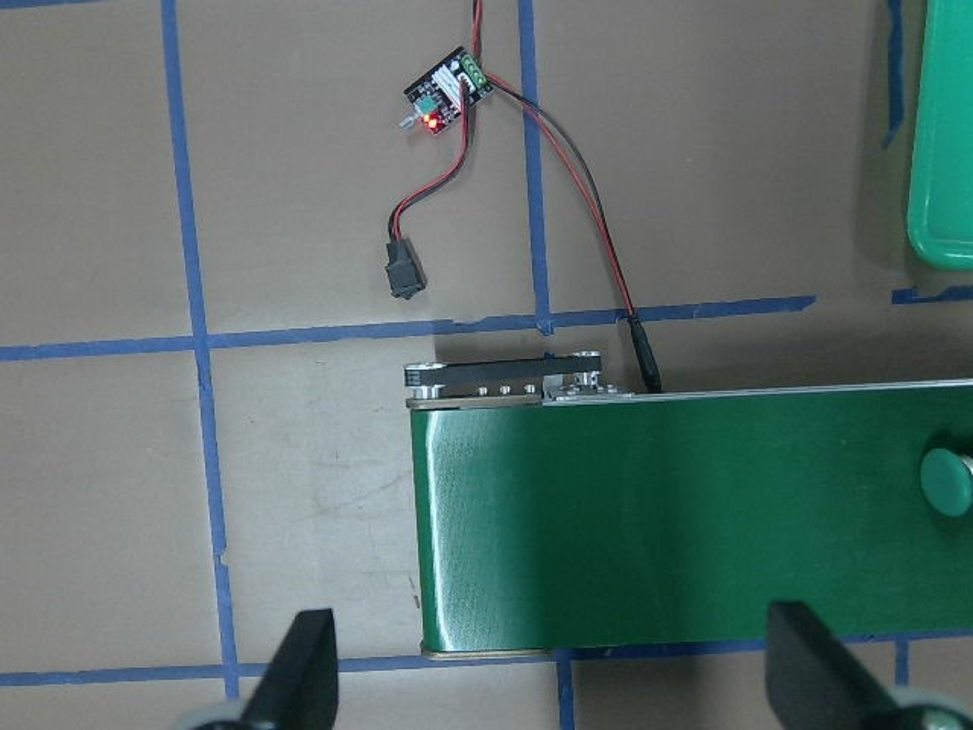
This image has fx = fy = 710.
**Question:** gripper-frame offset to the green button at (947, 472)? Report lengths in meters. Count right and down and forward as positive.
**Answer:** 0.249, 0.030, 0.245

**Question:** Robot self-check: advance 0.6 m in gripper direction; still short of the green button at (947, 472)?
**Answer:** nope

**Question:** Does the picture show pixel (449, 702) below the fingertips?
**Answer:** yep

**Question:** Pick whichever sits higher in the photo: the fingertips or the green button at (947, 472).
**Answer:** the green button at (947, 472)

